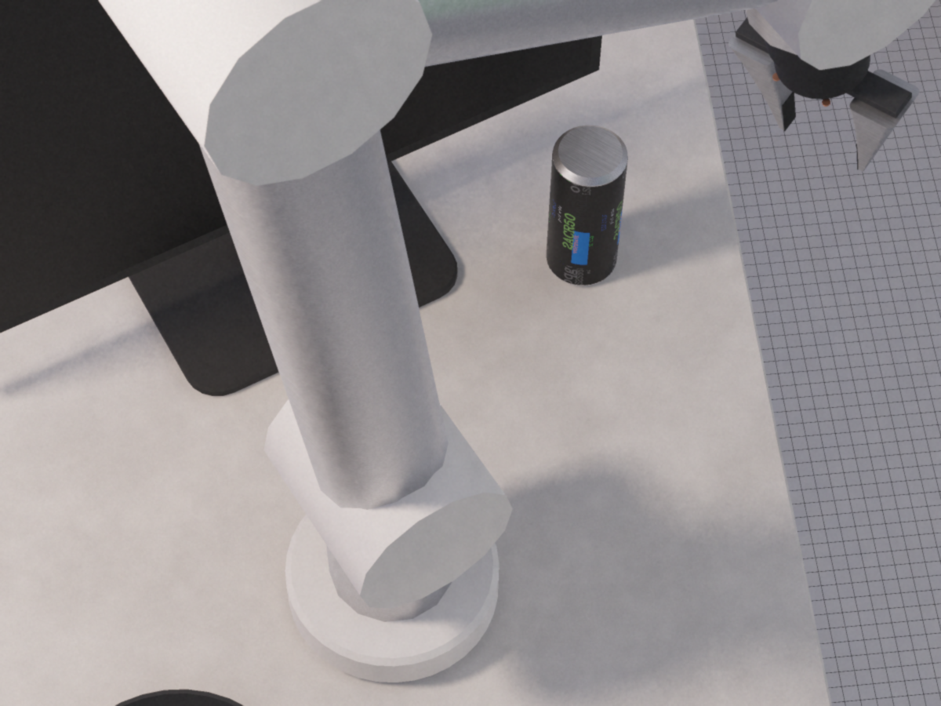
**Question:** Distance of the can near (586, 204) from the lens? Say it as you would aloud.
**Answer:** one hundred fifty-four centimetres

**Question:** Let me know the depth of the surface at (9, 150). Say it as you would aloud.
**Answer:** one hundred thirty-eight centimetres

**Question:** What's the depth of the surface at (239, 275) in this frame? Say it as you would aloud.
**Answer:** one hundred sixty-two centimetres

